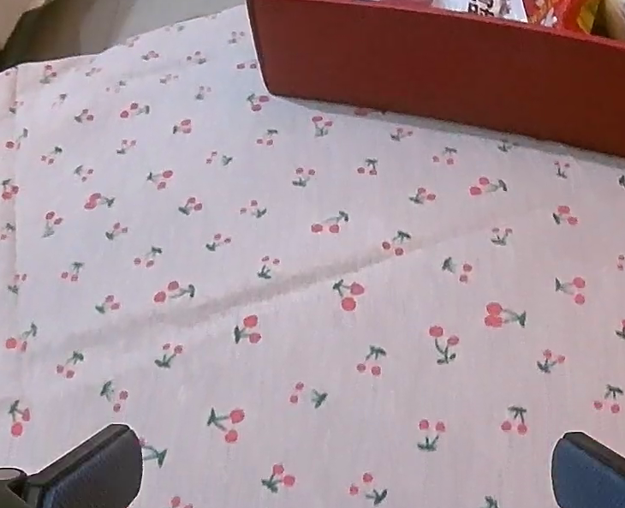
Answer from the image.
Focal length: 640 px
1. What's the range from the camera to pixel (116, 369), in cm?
approx. 26.1 centimeters
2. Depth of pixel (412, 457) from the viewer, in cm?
approx. 22.4 centimeters
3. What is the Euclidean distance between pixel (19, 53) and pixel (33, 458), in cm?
approx. 73.8 centimeters
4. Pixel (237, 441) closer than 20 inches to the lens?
yes
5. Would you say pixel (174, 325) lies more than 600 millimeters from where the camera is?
no
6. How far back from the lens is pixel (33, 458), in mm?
approx. 238 millimeters
